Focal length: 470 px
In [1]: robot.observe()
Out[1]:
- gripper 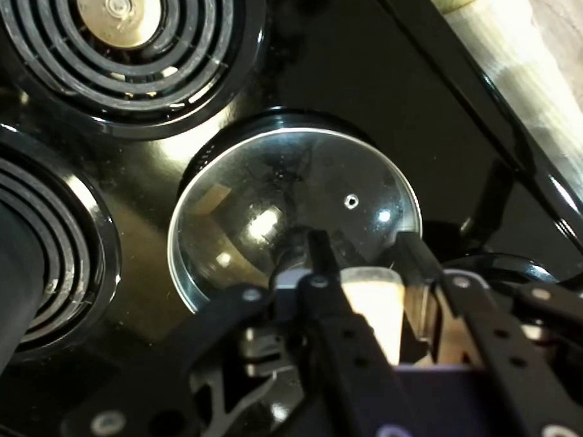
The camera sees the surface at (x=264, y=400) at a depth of 50.0 centimeters.
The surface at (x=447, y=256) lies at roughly 44.3 centimeters from the camera.
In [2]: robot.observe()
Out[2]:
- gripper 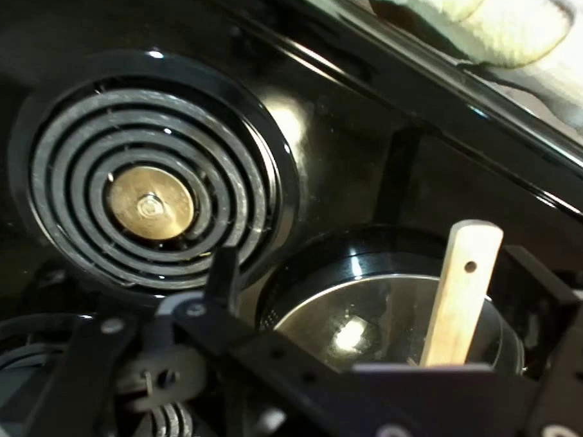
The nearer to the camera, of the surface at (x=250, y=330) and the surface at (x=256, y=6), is the surface at (x=250, y=330).
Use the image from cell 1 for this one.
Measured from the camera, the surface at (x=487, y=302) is 12.0 centimeters away.
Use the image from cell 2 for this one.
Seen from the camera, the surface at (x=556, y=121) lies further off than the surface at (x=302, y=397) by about 32.0 centimeters.
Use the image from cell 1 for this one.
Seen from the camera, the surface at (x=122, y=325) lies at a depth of 43.0 centimeters.
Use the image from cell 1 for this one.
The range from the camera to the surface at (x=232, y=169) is 35.9 centimeters.
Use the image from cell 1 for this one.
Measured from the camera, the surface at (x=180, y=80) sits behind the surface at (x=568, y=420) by 25.2 centimeters.
